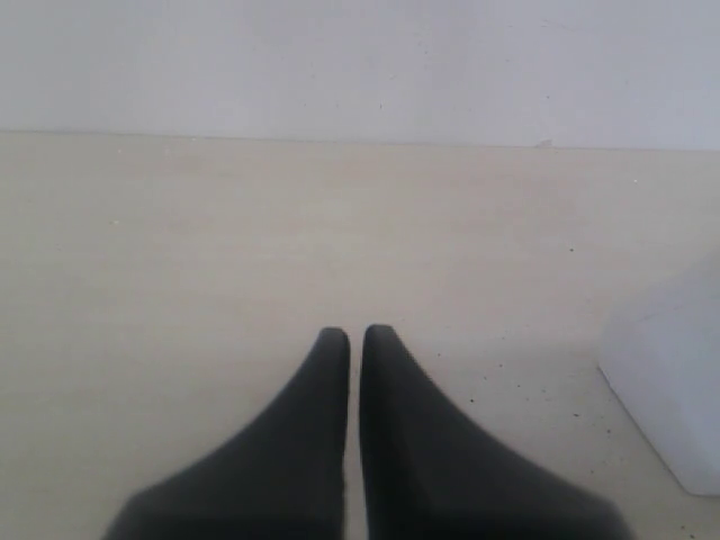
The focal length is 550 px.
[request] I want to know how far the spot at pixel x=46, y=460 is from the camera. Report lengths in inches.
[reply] Close to 12.5 inches.
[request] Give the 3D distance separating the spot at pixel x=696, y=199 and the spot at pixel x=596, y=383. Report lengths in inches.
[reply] roughly 14.6 inches
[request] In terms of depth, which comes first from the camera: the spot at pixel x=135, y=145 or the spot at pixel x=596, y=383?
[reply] The spot at pixel x=596, y=383 sits closer.
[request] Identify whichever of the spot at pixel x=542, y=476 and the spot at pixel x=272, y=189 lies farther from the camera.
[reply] Probably the spot at pixel x=272, y=189.
